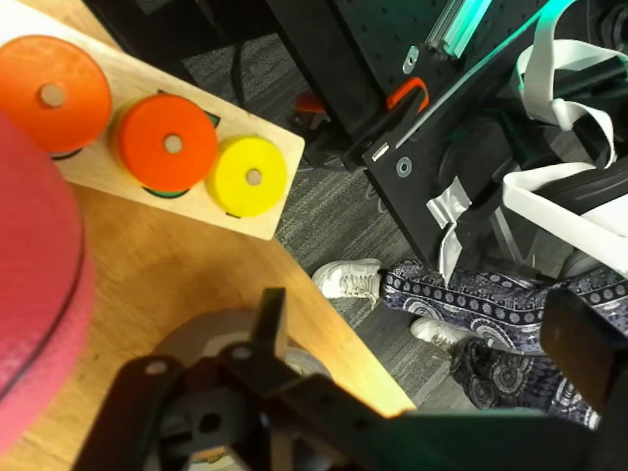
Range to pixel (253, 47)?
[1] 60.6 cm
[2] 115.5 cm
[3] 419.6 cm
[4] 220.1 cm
2

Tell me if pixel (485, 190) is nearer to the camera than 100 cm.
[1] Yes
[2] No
1

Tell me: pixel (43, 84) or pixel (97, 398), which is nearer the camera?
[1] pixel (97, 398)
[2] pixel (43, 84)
2

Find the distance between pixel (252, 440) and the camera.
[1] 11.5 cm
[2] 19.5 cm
1

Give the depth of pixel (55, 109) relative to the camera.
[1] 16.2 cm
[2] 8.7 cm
1

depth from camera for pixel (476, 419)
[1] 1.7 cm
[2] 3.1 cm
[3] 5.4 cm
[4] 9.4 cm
4

